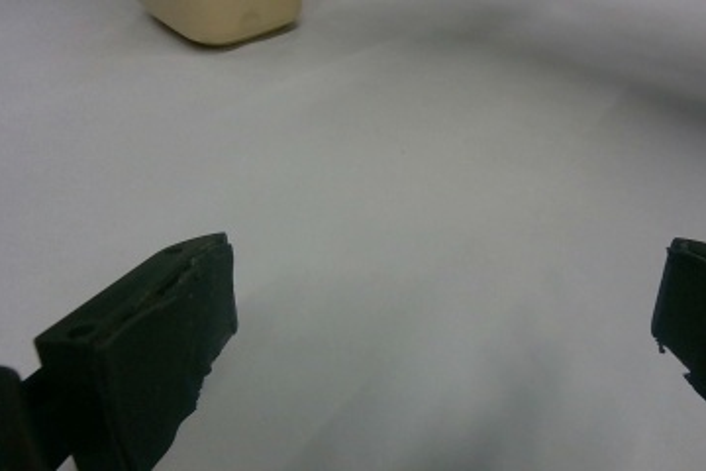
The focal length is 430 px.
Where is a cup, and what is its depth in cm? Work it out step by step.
Location: (224, 20)
Edge pixels: (163, 23), (291, 23)
Apparent size = 291 - 163 = 128 px
Physical size ≈ 7.4 cm
Depth = focal length × physical size / apparent size = 430 × 7.4 / 128 = 24.9 cm
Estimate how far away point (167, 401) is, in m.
0.067
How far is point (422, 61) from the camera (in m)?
0.277
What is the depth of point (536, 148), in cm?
23.1
